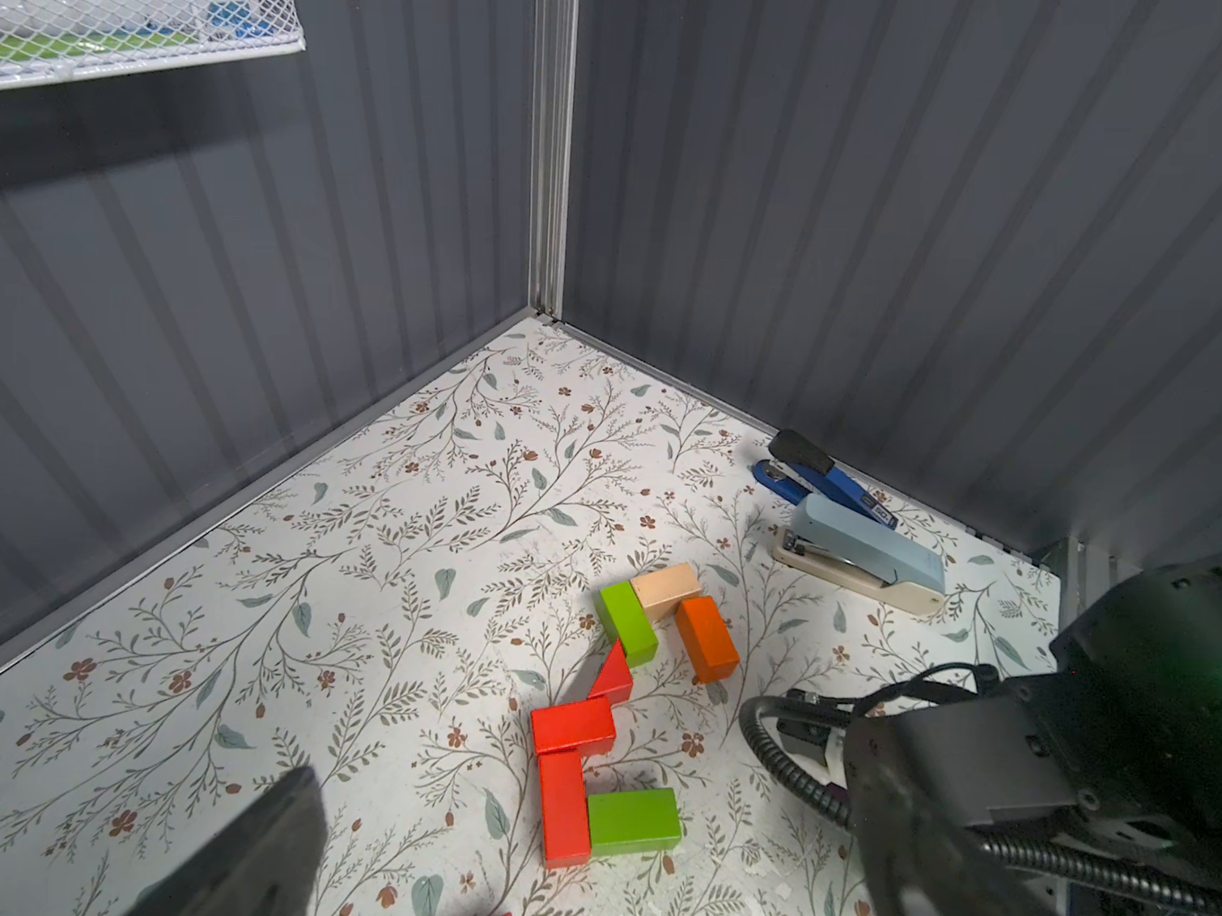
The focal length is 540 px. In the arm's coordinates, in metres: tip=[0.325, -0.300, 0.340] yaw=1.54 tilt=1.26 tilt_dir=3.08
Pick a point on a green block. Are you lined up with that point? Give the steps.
Green block: at (632, 819)
Where the gripper would land if it went straight down: below the image
Gap right in the image ≈ 0.055 m
Gap up in the image ≈ 0.078 m
Image right, in the arm's axes = (cos(yaw), sin(yaw)) = (cos(1.54), sin(1.54)) = (0.031, 1.000)
Image up, in the arm's axes = (-sin(yaw), cos(yaw)) = (-1.000, 0.031)
Move = gap right × image right + gap up × image up = 0.055 × (0.031, 1.000) + 0.078 × (-1.000, 0.031) = (-0.076, 0.057) m
Goal = tip + move = (0.325, -0.300) + (-0.076, 0.057) = (0.249, -0.243) m
Length of the move = √((-0.076)² + 0.057²) = 0.095 m
Lined up (within 0.02 m)? 0.095 ≥ 0.02, so no
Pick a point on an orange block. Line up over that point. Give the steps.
Orange block: at (708, 640)
Where the gripper would land if it went straight down: below the image
Gap right in the image ≈ 0.126 m
Gap up in the image ≈ 0.204 m
Image right, in the arm's axes = (cos(yaw), sin(yaw)) = (cos(1.54), sin(1.54)) = (0.031, 1.000)
Image up, in the arm's axes = (-sin(yaw), cos(yaw)) = (-1.000, 0.031)
Move = gap right × image right + gap up × image up = 0.126 × (0.031, 1.000) + 0.204 × (-1.000, 0.031) = (-0.200, 0.132) m
Goal = tip + move = (0.325, -0.300) + (-0.200, 0.132) = (0.125, -0.168) m
Length of the move = √((-0.200)² + 0.132²) = 0.240 m
Lined up already (within 0.02 m)? 0.240 ≥ 0.02, so no
